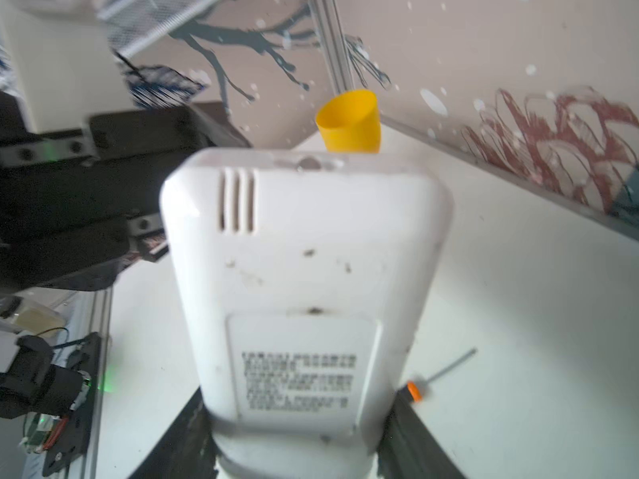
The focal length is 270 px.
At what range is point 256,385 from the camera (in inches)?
2.48

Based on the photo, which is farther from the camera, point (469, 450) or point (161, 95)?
point (161, 95)

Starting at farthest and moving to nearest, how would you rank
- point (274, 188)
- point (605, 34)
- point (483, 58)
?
point (483, 58), point (605, 34), point (274, 188)

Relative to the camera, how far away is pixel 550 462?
242 mm

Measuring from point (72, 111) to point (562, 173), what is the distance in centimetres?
51.4

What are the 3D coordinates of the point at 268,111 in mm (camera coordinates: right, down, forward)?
(-129, -297, 655)

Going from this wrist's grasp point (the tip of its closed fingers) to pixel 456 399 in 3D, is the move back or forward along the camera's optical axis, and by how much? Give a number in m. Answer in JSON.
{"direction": "forward", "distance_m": 0.190}

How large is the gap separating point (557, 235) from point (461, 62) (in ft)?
0.86

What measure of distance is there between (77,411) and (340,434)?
1.850 ft

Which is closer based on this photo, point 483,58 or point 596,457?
point 596,457

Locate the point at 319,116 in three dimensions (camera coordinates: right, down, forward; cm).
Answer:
(-0.2, -16.0, 37.2)

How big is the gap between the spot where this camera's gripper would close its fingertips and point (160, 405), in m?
0.41

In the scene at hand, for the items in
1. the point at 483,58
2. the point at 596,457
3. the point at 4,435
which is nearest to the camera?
the point at 596,457

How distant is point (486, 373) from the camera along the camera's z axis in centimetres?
29.0

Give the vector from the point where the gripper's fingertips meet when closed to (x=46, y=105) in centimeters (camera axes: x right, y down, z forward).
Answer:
(-11.3, -10.5, 1.4)

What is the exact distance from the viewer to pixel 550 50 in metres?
0.32

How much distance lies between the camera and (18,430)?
0.43 m

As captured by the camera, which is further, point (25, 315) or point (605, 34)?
point (25, 315)

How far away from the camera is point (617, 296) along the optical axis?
29.4cm

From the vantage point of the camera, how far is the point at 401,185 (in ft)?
0.16

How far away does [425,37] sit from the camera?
44.3cm

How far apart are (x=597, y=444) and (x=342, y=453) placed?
0.956 ft

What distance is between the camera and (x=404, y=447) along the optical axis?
2.71 inches

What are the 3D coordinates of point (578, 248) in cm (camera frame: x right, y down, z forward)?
(29.2, 0.9, 33.1)

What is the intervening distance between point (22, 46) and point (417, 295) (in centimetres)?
17.4

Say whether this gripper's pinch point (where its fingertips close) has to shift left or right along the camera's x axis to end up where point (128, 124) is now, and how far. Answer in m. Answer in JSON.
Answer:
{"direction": "left", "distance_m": 0.084}

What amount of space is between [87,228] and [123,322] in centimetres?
50.7
